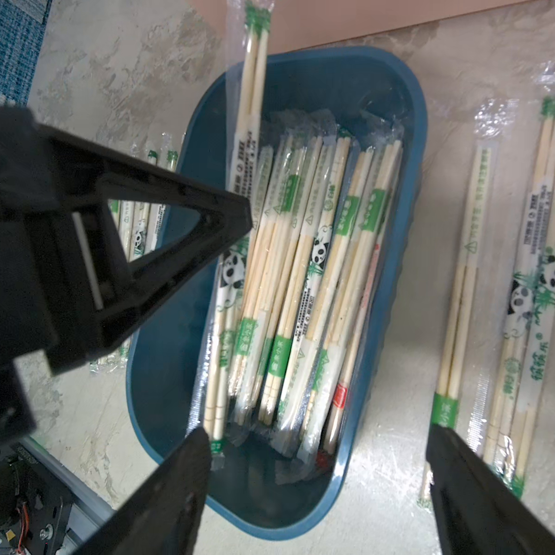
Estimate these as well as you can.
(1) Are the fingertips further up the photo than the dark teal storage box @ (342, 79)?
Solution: no
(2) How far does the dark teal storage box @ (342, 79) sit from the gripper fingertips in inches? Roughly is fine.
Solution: 7 inches
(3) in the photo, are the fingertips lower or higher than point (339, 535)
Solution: higher
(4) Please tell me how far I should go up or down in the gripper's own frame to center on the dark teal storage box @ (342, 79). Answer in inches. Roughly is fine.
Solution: 4 inches up
